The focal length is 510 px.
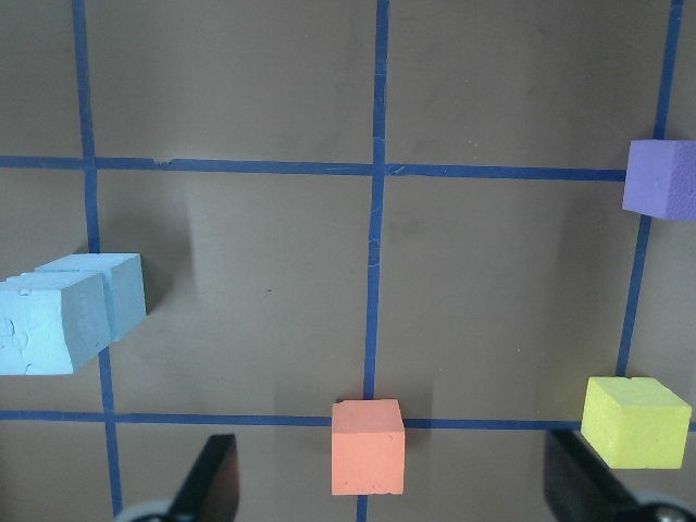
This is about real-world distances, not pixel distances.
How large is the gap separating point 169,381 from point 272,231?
175 millimetres

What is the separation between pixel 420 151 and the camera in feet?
1.409

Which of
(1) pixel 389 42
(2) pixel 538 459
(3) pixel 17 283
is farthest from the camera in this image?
(2) pixel 538 459

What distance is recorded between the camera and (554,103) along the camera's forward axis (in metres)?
0.422

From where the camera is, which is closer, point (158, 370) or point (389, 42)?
point (389, 42)

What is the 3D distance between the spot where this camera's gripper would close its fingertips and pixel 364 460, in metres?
0.290

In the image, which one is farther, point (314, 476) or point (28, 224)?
point (314, 476)

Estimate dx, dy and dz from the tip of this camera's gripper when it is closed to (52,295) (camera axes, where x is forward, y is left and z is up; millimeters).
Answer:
(175, 210, 35)

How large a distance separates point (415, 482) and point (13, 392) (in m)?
0.396

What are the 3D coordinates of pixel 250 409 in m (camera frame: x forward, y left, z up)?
(0.482, 0.095, -0.141)

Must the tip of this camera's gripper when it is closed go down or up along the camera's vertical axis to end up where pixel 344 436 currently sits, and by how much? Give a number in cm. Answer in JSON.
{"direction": "down", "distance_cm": 8.9}

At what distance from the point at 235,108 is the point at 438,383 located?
1.006 ft

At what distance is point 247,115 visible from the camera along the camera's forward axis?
422mm

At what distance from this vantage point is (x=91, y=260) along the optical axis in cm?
42.0

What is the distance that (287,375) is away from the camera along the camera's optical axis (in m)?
0.474

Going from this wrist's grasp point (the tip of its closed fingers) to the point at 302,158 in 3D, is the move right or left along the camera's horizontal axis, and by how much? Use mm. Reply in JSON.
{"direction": "left", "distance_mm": 52}

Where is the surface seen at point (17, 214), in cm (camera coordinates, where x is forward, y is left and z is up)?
(43.9, 28.9, 4.0)

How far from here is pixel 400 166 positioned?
0.432 m

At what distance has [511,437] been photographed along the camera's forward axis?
49.1 cm

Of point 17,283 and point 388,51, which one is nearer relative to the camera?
point 17,283

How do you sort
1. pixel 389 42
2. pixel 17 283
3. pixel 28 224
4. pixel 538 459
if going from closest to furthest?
pixel 17 283 < pixel 389 42 < pixel 28 224 < pixel 538 459

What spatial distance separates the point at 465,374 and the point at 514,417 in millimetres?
66

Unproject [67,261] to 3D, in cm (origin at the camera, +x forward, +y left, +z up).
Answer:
(41.8, 23.3, 0.0)

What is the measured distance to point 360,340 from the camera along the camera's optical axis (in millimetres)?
467

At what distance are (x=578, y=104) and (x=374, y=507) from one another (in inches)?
16.57

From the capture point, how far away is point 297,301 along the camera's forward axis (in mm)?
458

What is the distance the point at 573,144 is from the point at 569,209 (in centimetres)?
5.6
